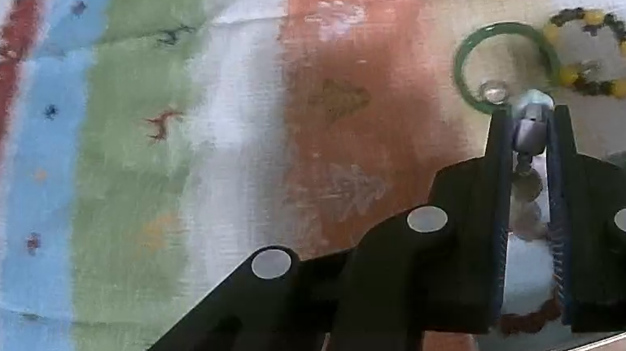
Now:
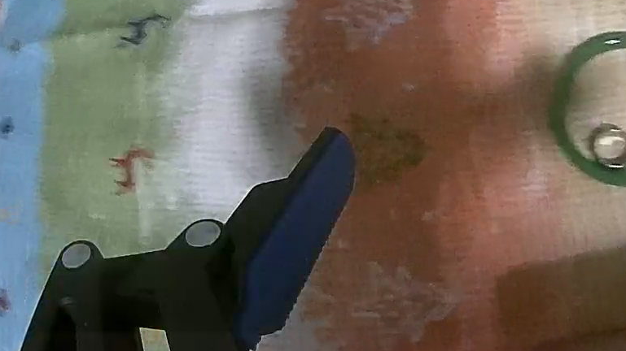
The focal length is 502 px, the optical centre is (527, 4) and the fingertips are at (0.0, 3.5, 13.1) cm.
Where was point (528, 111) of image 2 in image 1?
[439, 74]
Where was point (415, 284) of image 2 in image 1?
[363, 176]
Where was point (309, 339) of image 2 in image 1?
[289, 215]
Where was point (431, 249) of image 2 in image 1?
[373, 155]
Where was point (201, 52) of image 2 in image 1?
[220, 46]
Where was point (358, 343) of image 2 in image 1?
[323, 216]
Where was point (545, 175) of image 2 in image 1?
[449, 111]
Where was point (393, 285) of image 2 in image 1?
[348, 176]
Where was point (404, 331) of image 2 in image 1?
[355, 206]
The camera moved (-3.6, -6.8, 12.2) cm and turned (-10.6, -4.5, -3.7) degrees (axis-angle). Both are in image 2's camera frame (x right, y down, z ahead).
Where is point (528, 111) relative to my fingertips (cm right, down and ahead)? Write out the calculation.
Match in image 1: (439, 74)
Lens distortion: small
With the camera's turn undone = (439, 74) rotated by (10.6, 4.5, 3.7) degrees = (478, -24)
Disparity in y = -24 - 111 = -135 px
Pixels from centre = -24 - 4 = -28 px
Depth = (focal length * move down - pixels from centre * move ahead) / disparity = (502 * (-6.8) - (-28) * 12.2) / (-135) = (-3413.6 - (-341.6)) / (-135) = -3072 / (-135) = 22.8 cm
Right of the camera = (x - centre x) * depth / focal length = (528 - 527) * 22.8 / 502 = 0.0 cm
Down from the camera = (y - centre y) * depth / focal length = (111 - 4) * 22.8 / 502 = 4.9 cm
From the fingertips = (right, down, depth) - fingertips = (0.0, 4.9, 22.8) - (0.0, 3.5, 13.1) = (0.0, 1.4, 9.7) cm
Would closing now pinch that exact spot? no
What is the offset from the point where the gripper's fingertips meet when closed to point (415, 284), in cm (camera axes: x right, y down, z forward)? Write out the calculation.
Match in image 1: (363, 176)
Lens distortion: too large to triangulate
Depth: about 17.7 cm
Right of the camera: about -4.6 cm
Down from the camera: about 11.4 cm
From the fingertips = (right, down, depth) - fingertips = (-4.6, 11.4, 17.7) - (0.0, 3.5, 13.1) = (-4.6, 7.9, 4.6) cm
Would closing now pinch that exact spot? no
